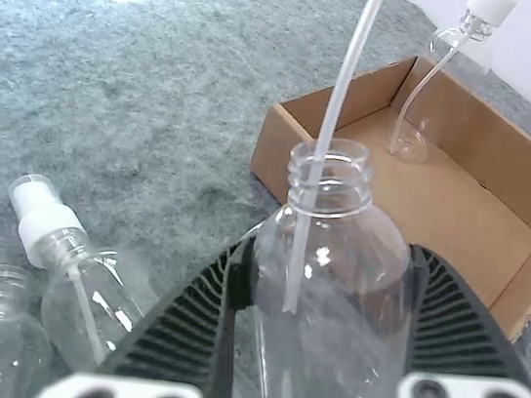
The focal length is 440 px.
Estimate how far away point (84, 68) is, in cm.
25.9
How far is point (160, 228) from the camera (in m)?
0.213
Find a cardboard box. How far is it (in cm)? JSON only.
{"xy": [493, 203], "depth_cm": 29.5}
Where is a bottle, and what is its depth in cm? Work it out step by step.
Position in the image: (337, 348)
Endpoints: (254, 268), (412, 268)
Apparent size = 412 - 254 = 158 px
True size ≈ 4.1 cm
Depth = focal length · true size / apparent size = 440 · 4.1 / 158 = 11.4 cm
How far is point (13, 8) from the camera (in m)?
0.269
